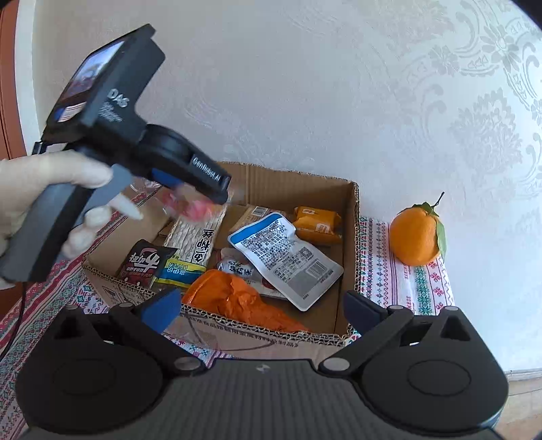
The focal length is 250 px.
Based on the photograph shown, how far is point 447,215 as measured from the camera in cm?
34.4

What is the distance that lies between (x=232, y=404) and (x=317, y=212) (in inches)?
12.10

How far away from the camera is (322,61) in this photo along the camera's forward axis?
0.29 meters

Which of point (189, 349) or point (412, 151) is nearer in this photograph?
point (189, 349)

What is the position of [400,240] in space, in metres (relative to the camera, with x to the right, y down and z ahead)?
(0.184, 0.011, 0.307)

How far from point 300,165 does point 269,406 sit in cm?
37.9

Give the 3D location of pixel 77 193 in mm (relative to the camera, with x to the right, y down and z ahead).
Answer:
(-113, -23, 123)

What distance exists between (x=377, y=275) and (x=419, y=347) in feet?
0.87

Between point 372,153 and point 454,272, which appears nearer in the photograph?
point 372,153

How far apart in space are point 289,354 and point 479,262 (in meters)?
0.44

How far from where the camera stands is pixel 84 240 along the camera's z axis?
13.4 cm

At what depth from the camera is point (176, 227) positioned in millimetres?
319

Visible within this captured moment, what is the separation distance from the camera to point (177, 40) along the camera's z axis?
1.044 feet

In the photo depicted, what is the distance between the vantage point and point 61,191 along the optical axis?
0.372 ft

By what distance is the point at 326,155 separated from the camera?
1.206 feet

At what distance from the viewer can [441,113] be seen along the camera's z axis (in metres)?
0.27

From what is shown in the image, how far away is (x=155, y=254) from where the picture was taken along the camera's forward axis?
26.6 cm

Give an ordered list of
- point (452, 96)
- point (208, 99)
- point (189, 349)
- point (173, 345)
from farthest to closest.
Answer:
point (208, 99)
point (452, 96)
point (189, 349)
point (173, 345)

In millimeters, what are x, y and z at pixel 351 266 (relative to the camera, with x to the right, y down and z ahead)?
(83, 33, 228)

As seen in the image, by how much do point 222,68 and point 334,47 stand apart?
0.17m

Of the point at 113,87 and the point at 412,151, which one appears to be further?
the point at 412,151

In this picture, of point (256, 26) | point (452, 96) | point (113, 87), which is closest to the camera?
point (113, 87)

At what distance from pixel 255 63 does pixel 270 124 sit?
10.2cm
